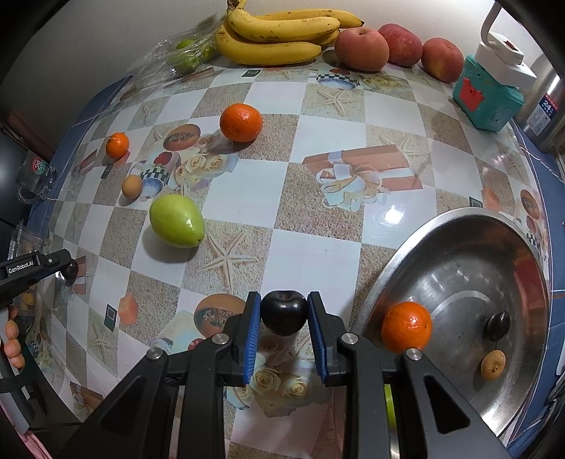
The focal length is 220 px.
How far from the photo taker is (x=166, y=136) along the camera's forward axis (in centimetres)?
21.4

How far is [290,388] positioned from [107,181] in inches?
12.54

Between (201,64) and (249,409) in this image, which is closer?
(249,409)

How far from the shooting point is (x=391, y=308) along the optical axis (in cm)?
12.3

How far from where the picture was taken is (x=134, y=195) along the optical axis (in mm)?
186

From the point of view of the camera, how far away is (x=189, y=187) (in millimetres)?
186

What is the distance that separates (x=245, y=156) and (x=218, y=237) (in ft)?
0.257

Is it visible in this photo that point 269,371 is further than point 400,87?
No

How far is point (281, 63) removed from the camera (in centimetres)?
21.6

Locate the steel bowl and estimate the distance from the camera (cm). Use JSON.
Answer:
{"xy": [423, 247], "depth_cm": 11.8}

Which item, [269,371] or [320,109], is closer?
[269,371]

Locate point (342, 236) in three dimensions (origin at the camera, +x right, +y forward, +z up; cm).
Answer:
(4.5, 15.5, 0.5)

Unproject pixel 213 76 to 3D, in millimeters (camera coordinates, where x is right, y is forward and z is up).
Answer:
(-99, 237, 245)

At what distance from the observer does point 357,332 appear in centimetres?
10.7

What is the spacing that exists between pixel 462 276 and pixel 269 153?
0.199 metres

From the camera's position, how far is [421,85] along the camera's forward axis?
0.622 ft

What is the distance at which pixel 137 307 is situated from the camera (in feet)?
0.530

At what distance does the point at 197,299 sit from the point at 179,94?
28.5cm

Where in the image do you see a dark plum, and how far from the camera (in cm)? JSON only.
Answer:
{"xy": [283, 312], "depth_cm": 10.9}
